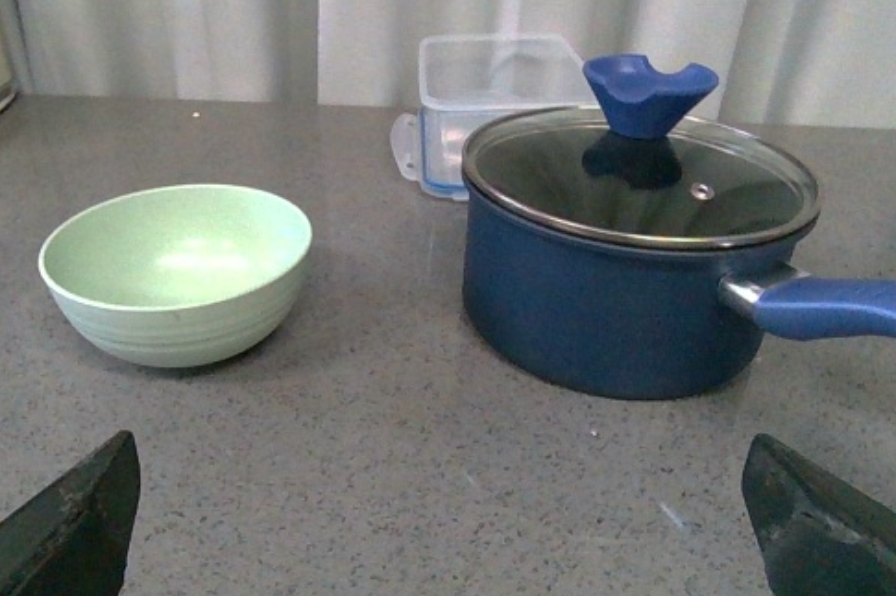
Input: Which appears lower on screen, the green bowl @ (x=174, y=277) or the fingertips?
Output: The fingertips.
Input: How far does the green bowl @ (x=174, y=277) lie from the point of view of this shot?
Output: 16.4 in.
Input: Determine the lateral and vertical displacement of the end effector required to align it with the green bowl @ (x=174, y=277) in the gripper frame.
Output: Left: 4.6 in, down: 5.3 in.
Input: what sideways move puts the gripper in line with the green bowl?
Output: Left: 4.6 in.
